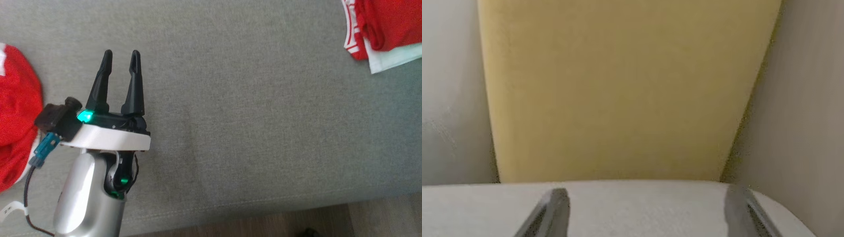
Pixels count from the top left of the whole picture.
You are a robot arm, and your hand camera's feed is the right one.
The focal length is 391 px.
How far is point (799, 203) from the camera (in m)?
0.44
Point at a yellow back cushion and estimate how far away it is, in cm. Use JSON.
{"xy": [633, 10], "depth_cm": 35.5}
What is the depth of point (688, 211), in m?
0.36
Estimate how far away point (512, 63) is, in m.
0.38
